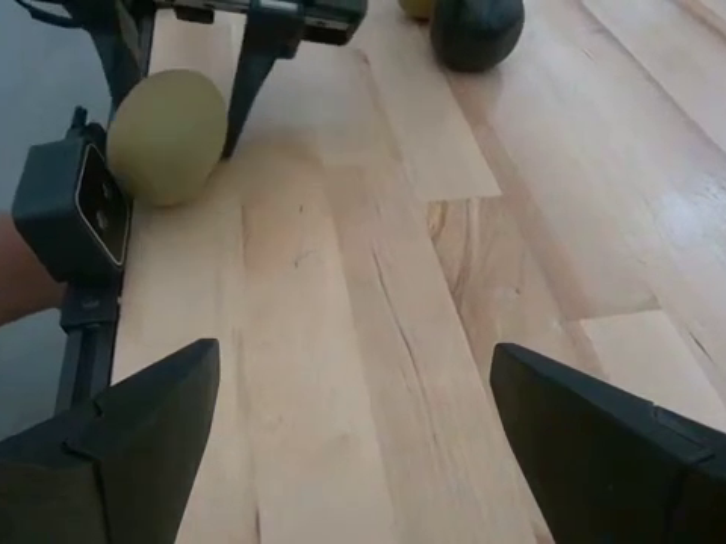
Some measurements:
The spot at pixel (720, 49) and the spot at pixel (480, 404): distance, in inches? around 13.4in
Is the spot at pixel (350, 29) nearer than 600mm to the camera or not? yes
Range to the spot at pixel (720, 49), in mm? around 370mm
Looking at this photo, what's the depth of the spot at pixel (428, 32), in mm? around 332mm
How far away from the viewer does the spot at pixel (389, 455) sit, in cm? around 18.2cm
